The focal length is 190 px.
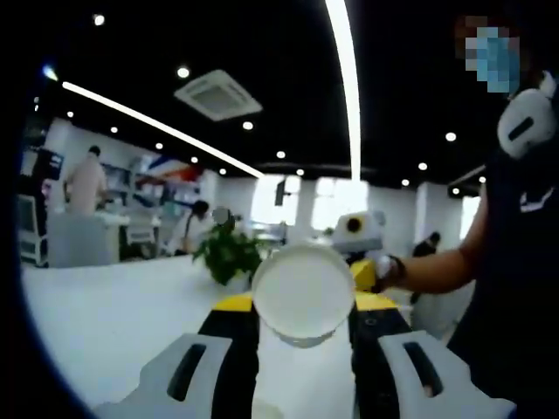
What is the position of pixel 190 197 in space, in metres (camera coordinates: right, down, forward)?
(-3.460, -0.555, 5.234)

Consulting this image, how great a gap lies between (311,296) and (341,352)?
53.3cm

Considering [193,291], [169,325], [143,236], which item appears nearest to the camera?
[169,325]

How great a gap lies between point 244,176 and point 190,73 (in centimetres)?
530.2

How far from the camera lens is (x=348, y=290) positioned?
0.273ft

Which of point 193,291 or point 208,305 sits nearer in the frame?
point 208,305

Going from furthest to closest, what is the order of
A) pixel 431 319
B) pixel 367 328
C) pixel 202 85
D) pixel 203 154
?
pixel 203 154 > pixel 202 85 > pixel 431 319 > pixel 367 328

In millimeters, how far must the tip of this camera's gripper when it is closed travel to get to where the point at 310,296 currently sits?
43

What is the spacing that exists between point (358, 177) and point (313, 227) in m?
2.051

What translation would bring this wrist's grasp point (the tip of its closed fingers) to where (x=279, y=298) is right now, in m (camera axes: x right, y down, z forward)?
(-0.007, -0.009, -0.040)

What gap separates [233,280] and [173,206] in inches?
198.10

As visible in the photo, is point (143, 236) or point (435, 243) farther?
point (435, 243)

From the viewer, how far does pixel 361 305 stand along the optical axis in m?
0.079

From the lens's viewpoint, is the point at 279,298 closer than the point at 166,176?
Yes

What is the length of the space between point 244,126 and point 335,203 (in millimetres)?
3749

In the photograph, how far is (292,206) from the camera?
603.7 cm

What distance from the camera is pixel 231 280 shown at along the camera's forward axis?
754 mm

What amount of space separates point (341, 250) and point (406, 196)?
5.831m

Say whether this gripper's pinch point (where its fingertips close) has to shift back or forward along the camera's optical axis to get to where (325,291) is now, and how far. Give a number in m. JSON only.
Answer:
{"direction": "back", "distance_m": 0.039}

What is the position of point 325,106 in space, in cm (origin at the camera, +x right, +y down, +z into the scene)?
(40.6, -165.6, 249.1)

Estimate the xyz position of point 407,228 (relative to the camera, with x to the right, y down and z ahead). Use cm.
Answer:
(329.1, 40.1, 495.5)

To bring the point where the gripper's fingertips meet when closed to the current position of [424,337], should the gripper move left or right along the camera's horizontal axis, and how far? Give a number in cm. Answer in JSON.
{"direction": "right", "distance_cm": 5.2}

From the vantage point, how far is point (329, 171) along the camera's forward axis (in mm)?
5830

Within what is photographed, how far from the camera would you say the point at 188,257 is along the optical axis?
1146mm

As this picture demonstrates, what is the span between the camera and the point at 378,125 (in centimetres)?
273.9

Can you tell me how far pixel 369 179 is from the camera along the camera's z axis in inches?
214.78

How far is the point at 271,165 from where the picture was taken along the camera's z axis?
5474 millimetres
